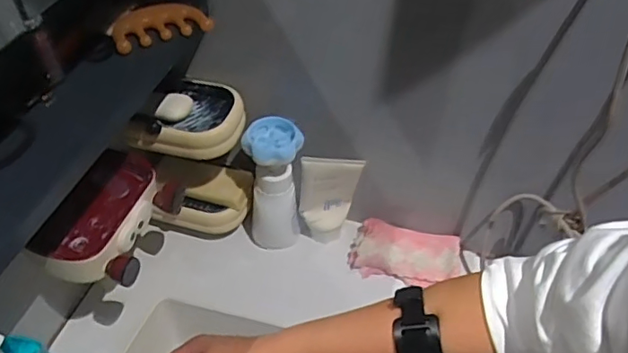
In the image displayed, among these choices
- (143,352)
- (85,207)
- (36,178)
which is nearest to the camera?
(36,178)

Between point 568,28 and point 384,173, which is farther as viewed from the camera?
point 384,173

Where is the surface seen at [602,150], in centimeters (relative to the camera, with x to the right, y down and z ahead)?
(27.6, -2.5, 51.7)

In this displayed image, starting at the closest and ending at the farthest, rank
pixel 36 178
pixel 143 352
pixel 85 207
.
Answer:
pixel 36 178 < pixel 85 207 < pixel 143 352

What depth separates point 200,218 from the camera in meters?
0.730

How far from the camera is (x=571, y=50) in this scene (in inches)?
21.39

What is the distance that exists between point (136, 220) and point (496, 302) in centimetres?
36.4

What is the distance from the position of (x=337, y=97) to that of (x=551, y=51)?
0.861 feet

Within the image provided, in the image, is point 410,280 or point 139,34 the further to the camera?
point 410,280

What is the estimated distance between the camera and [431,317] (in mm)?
430

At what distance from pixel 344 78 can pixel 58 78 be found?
0.347 m

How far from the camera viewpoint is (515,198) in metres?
0.657

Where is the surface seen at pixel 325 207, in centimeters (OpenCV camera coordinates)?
(1.5, 4.2, 74.1)

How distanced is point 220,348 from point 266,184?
0.861ft

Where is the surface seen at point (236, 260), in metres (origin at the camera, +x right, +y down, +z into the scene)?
(-0.106, 0.114, 0.736)

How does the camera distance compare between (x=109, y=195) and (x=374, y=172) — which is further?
(x=374, y=172)

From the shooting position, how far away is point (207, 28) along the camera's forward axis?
565mm

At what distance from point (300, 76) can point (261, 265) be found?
25.9 cm

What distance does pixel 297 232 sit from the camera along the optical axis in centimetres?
76.8

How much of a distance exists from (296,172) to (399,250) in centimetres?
18.0

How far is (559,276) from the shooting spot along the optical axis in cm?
36.8

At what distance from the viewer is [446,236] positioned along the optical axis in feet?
2.436

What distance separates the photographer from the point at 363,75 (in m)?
0.700
